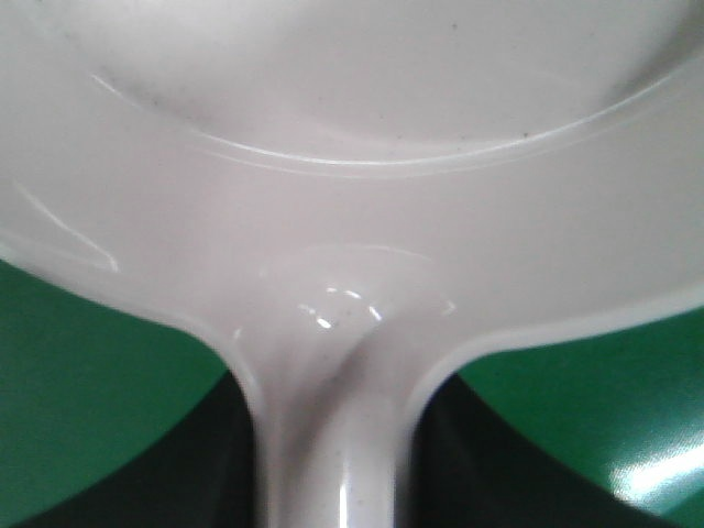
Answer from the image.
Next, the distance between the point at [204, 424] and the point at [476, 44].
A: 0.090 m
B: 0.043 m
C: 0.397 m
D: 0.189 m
A
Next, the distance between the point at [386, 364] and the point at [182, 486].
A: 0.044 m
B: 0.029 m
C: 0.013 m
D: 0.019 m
A
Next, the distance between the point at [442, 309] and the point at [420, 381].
0.014 m
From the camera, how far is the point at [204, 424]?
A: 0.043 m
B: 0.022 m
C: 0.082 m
C
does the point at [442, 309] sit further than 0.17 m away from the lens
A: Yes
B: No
B
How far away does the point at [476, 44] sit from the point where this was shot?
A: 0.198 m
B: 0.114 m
B
